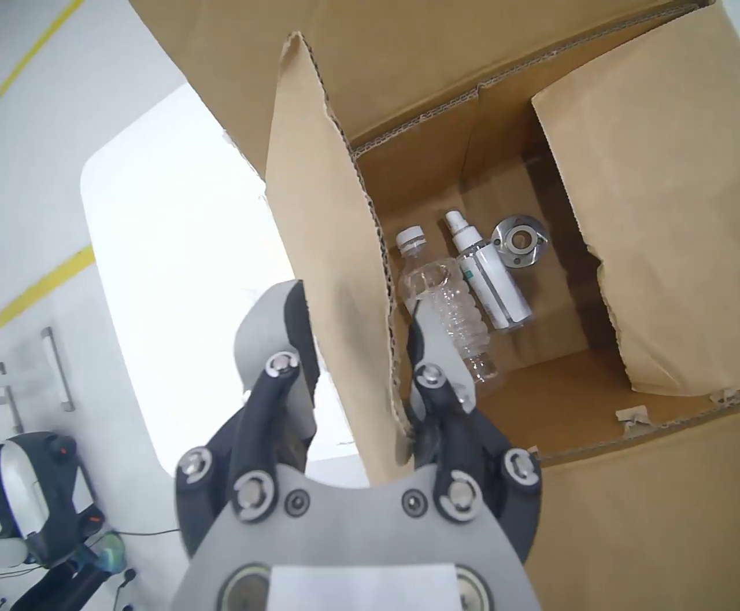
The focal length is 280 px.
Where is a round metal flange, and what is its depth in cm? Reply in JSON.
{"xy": [520, 240], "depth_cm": 29.6}
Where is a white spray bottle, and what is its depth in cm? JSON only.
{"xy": [491, 278], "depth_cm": 27.4}
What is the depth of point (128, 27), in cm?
117.3
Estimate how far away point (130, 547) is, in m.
1.367
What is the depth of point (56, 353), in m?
1.412
